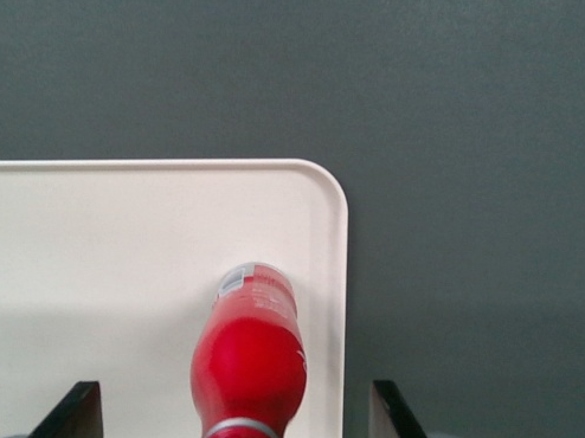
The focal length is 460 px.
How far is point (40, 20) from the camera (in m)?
0.28
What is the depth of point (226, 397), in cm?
16.7
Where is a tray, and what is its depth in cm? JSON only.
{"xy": [32, 278], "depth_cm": 30.7}
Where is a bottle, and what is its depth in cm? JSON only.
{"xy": [248, 362], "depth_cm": 17.7}
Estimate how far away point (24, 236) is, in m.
0.30
